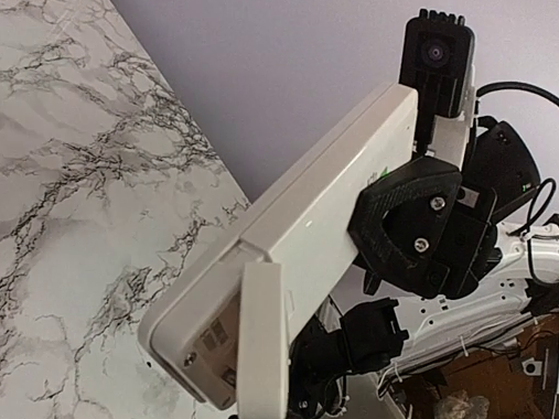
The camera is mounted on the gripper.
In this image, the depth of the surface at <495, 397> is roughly 79.7 in.
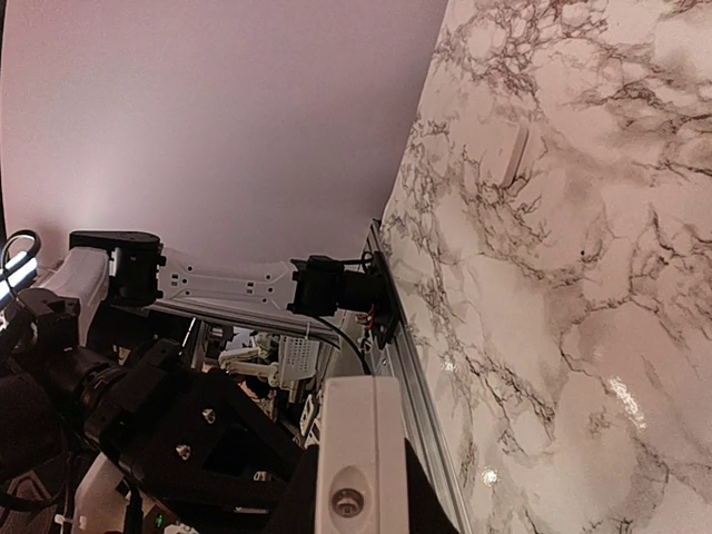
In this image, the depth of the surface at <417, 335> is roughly 17.2 in.
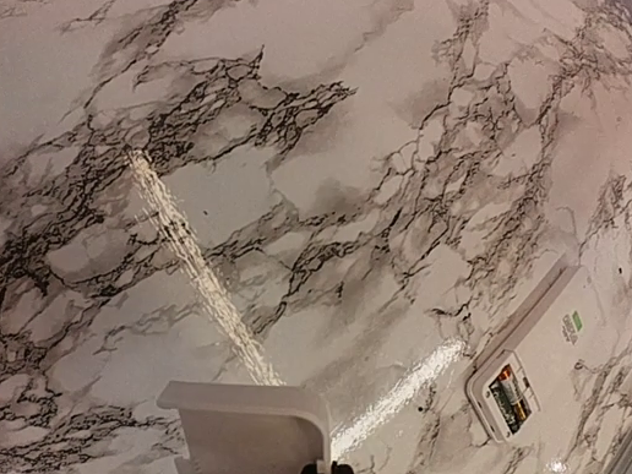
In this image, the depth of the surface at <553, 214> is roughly 10.9 in.
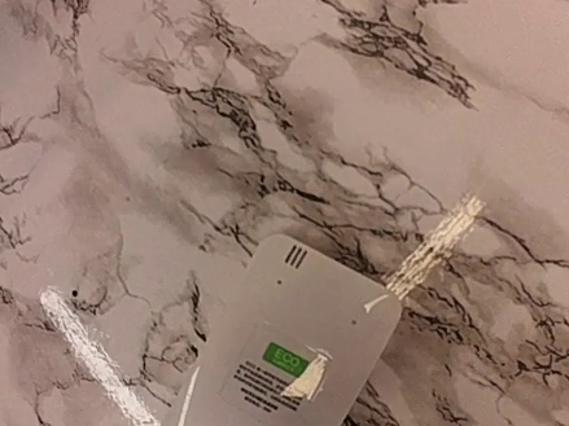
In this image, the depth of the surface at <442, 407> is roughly 5.8 in.
